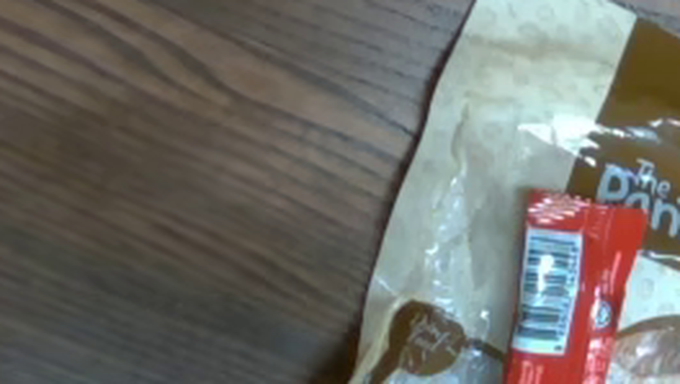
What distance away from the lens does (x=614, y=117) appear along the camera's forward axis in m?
0.23

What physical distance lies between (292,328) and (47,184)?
0.08 metres

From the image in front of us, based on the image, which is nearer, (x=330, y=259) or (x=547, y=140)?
(x=547, y=140)

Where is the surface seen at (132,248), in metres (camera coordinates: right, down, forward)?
(-0.058, 0.017, 0.246)

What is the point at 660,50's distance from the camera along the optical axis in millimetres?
235

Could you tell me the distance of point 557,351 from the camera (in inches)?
8.52

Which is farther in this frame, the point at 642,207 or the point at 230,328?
the point at 230,328

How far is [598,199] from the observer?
0.22 metres

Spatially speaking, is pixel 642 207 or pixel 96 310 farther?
pixel 96 310

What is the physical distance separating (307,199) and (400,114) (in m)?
0.04

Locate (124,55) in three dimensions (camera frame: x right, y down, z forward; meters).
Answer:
(-0.058, -0.037, 0.239)

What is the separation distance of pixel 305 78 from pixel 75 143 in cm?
6.6

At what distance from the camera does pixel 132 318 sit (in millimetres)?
249

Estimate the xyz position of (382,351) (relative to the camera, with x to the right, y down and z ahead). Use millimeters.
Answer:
(13, 47, 241)

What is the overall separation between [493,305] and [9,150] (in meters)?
0.14

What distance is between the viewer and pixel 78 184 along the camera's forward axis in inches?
9.59

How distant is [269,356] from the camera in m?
0.25

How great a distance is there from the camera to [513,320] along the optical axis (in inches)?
8.68

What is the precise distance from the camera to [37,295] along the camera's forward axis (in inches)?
9.75

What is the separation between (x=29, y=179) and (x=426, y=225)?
0.364ft
